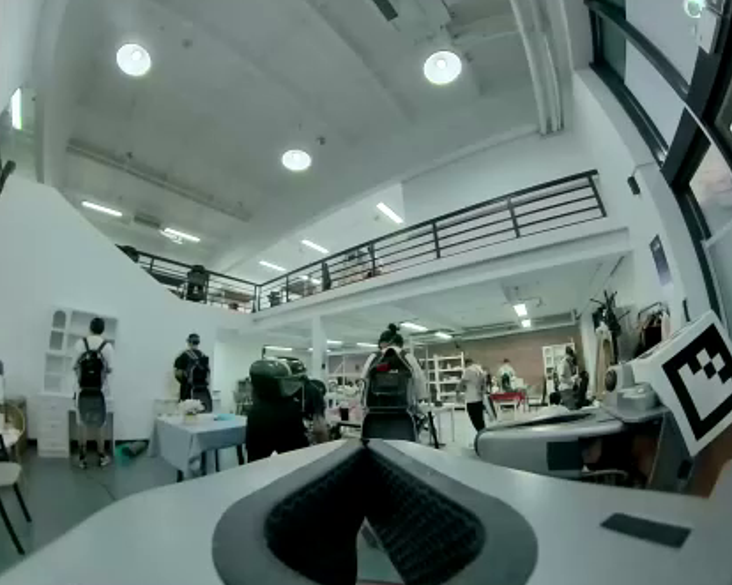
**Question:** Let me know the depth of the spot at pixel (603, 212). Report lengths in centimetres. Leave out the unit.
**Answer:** 322.3

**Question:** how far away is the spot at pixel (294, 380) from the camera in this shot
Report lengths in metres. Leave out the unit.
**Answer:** 1.894

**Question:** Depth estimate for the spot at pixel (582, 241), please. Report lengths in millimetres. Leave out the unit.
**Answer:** 3375

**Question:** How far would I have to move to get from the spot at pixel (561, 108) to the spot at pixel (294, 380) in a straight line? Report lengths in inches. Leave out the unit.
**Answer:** 214.4

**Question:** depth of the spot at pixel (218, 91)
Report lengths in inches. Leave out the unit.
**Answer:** 161.4

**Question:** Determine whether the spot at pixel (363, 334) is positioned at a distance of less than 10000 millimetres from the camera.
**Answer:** Yes

